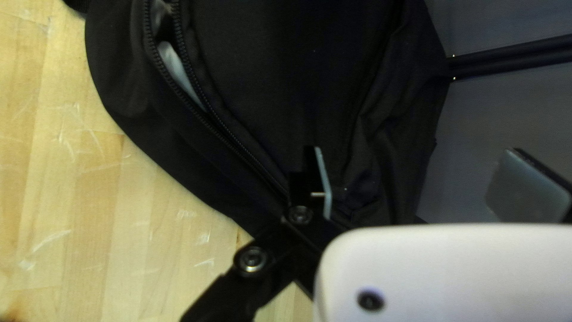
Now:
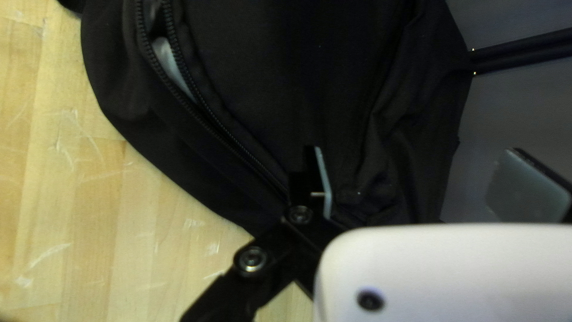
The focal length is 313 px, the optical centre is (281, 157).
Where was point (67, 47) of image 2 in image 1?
[71, 44]
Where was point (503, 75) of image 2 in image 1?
[479, 81]
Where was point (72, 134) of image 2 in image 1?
[74, 127]
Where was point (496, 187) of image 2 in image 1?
on the gripper
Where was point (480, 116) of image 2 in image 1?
[457, 120]
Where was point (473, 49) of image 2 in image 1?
[453, 56]
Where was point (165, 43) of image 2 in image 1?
[169, 47]
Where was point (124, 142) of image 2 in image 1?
[123, 136]
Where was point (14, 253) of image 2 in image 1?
[18, 238]
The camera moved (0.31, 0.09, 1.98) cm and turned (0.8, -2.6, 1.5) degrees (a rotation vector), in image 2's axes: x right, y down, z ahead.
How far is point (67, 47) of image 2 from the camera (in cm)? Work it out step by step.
Match in image 1: (71, 44)
Lens distortion: small
Corrected for the turn = (71, 44) rotated by (-0.8, 2.6, -1.5) degrees = (89, 57)
Shift in x = 89 − 67 = 22 px
Pixels from centre = 89 − 281 = -192 px
Depth = (focal length × move right − pixels from centre × move ahead) / shift = (313 × 0.31 − (-192) × 1.98) / 22 = (97.03 − (-380.16)) / 22 = 477.19 / 22 = 21.7 cm
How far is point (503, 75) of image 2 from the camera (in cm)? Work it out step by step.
Match in image 1: (479, 81)
Lens distortion: small
Corrected for the turn = (479, 81) rotated by (-0.8, 2.6, -1.5) degrees = (497, 78)
Shift in x = 497 − 503 = -6 px, too small to triangulate
Estimated depth ≈ 57.9 cm
